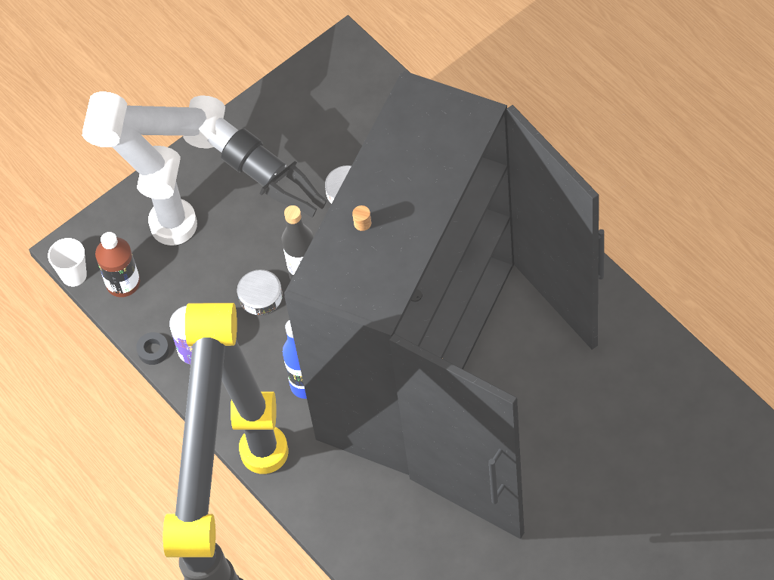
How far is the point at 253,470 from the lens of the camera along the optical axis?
4557 mm

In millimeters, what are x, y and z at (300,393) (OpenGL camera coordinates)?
(-162, -194, -4617)

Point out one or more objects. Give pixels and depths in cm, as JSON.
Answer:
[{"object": "cylinder", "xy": [361, 217], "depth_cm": 413.9}]

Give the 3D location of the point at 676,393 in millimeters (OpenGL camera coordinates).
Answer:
(539, -192, -4586)

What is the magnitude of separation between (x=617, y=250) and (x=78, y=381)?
4.130 ft

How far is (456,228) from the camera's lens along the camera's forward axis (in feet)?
14.316

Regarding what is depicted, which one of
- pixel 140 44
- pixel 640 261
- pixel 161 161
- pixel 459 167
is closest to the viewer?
pixel 459 167

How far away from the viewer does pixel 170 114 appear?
464.1cm

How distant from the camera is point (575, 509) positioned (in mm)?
4484

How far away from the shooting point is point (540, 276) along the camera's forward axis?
464.9 centimetres

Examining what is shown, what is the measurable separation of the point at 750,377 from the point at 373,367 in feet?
4.892

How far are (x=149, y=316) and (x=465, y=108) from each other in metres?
0.844

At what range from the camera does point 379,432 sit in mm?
4431

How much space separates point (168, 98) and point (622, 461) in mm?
1860

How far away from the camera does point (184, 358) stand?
4.671m

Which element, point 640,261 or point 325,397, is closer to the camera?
point 325,397

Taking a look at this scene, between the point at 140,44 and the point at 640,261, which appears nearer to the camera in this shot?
the point at 640,261

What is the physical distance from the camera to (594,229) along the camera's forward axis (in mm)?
4259
